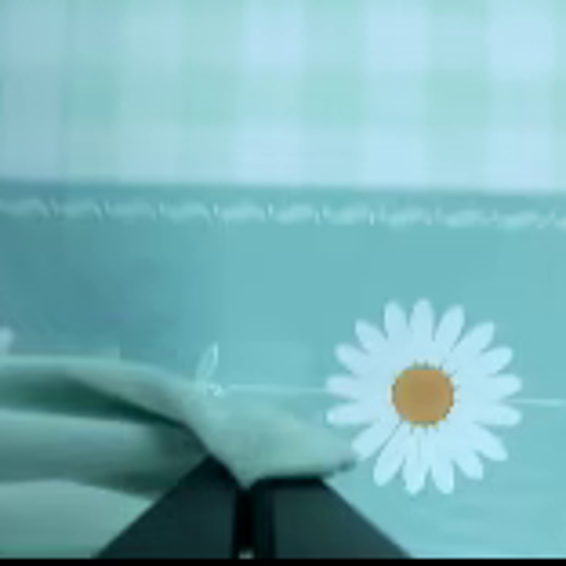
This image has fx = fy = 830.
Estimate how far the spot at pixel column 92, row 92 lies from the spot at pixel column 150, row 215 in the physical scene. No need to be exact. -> My estimate is 98 millimeters.
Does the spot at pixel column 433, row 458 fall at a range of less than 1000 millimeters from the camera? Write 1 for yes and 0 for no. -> 1
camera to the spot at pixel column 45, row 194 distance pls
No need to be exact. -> Looks like 556 millimeters.
